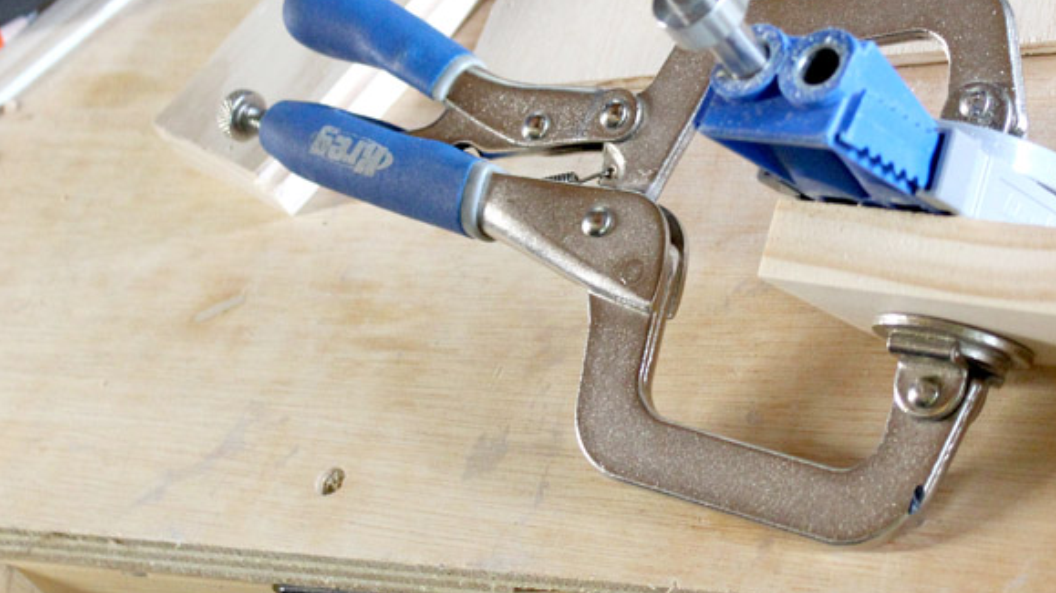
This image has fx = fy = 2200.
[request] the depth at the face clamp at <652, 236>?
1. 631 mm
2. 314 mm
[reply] 1. 631 mm
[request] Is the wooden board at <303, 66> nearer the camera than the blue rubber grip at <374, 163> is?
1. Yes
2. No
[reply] 2. No
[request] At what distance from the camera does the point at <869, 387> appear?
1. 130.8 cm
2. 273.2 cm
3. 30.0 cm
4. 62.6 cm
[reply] 4. 62.6 cm
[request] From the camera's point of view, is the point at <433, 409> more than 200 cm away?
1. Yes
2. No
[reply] 2. No
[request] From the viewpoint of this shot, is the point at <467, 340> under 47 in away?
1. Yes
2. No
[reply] 1. Yes
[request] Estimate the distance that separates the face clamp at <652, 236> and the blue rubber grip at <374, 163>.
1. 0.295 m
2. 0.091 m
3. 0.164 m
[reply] 2. 0.091 m
